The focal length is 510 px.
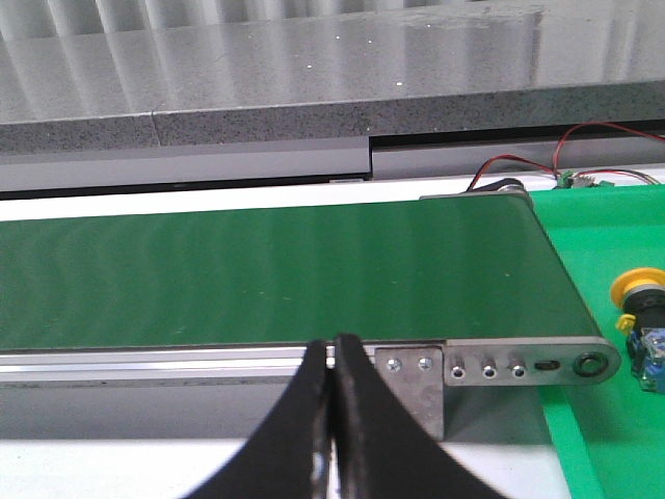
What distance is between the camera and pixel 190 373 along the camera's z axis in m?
0.273

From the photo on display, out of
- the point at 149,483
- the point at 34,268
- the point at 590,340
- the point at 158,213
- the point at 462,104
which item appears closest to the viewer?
the point at 590,340

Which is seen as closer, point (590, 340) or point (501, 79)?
point (590, 340)

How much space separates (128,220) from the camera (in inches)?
15.59

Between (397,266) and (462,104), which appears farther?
(462,104)

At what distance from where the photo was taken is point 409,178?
0.581 m

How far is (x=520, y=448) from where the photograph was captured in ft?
0.920

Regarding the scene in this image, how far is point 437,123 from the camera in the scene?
20.71 inches

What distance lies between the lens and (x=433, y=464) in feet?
0.220

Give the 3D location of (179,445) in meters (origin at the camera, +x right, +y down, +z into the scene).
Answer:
(-0.088, 0.122, 0.302)

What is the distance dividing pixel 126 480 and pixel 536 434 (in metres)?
0.229

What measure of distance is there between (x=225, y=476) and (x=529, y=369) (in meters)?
0.224

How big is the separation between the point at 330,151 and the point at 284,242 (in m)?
0.247

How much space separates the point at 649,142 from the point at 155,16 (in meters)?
0.885

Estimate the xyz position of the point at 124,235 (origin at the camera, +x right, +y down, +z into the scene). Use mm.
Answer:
(-151, -1, 378)

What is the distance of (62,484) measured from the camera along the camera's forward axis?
0.938ft

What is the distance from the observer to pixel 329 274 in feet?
1.035

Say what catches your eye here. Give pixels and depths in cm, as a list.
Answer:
- yellow-capped push button (643,296): 33.1 cm
- green mat (608,417): 29.0 cm
- conveyor belt (271,274): 32.1 cm
- metal end bracket (520,366): 25.2 cm
